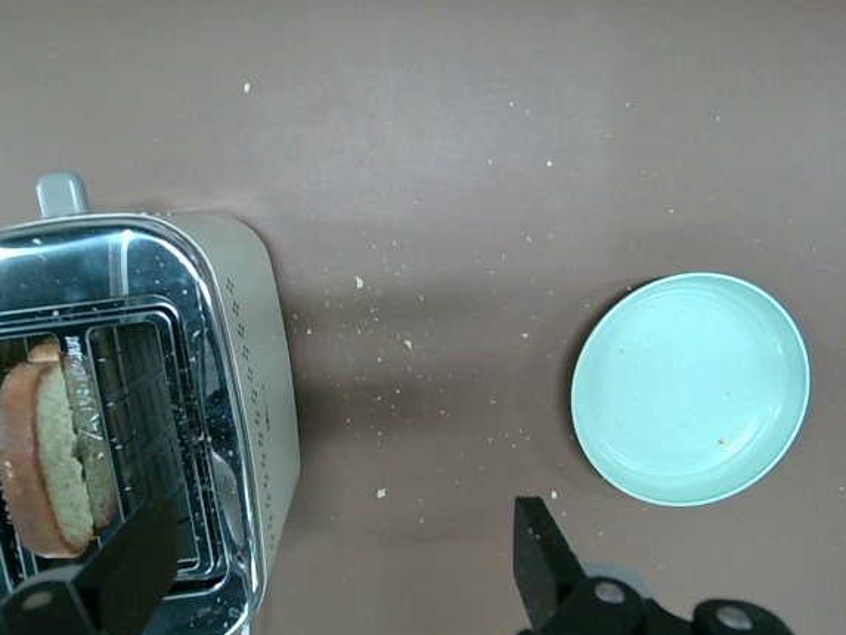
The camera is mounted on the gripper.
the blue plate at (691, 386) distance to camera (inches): 19.1
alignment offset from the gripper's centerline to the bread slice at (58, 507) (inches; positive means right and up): -5.7, -1.9
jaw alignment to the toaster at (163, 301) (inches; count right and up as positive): -4.0, 1.8
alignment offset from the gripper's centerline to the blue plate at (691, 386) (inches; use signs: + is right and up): 10.8, -1.8
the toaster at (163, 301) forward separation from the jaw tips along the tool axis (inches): 5.0
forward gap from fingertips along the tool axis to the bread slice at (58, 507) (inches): 4.1
